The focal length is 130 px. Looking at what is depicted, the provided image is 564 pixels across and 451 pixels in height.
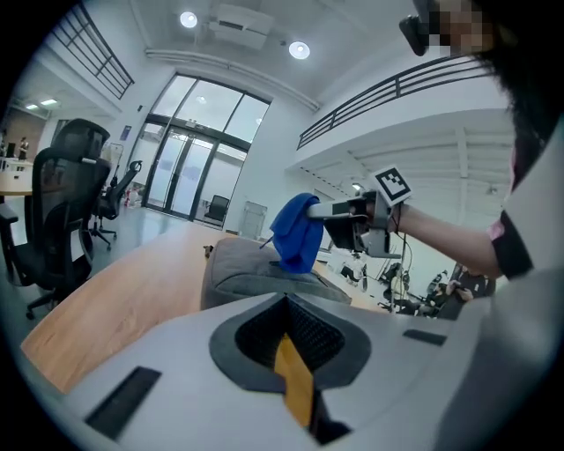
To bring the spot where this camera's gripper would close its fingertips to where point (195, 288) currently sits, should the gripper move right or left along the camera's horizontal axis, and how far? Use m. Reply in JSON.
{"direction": "left", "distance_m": 0.248}

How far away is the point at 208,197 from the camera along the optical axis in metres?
3.596

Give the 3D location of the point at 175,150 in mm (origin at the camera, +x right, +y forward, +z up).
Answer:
(-3158, 2931, 2253)

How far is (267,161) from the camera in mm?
3732

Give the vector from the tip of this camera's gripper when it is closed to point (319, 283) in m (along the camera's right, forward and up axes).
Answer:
(0.084, 0.211, -0.092)

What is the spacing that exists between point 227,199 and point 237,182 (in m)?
0.565

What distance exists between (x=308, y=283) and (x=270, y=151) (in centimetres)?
422.1

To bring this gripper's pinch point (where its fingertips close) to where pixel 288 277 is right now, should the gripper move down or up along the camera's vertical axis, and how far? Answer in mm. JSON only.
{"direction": "down", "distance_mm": 53}

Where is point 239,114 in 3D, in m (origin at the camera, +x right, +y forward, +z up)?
(-1.409, 3.357, 3.558)

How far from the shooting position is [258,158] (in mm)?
3640

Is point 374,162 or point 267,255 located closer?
point 267,255

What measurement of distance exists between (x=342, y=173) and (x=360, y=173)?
0.788m

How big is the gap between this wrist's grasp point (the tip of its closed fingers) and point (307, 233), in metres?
0.153

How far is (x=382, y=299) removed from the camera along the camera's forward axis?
323.7 cm

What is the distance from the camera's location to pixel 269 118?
11.463ft

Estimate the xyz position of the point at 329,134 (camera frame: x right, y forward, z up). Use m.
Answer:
(0.885, 2.212, 1.812)

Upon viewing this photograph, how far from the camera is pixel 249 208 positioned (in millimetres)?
3702

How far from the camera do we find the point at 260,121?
11.868 feet

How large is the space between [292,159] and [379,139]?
257.6 cm

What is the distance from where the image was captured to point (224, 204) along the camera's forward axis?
141.75 inches

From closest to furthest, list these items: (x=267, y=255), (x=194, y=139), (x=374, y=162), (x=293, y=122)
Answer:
(x=267, y=255), (x=374, y=162), (x=194, y=139), (x=293, y=122)

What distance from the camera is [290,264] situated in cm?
25.5

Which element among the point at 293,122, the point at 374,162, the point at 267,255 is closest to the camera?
the point at 267,255

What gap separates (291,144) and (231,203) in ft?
8.681

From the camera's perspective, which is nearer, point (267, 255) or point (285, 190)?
point (267, 255)

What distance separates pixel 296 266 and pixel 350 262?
465.7cm

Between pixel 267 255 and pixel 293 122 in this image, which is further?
pixel 293 122
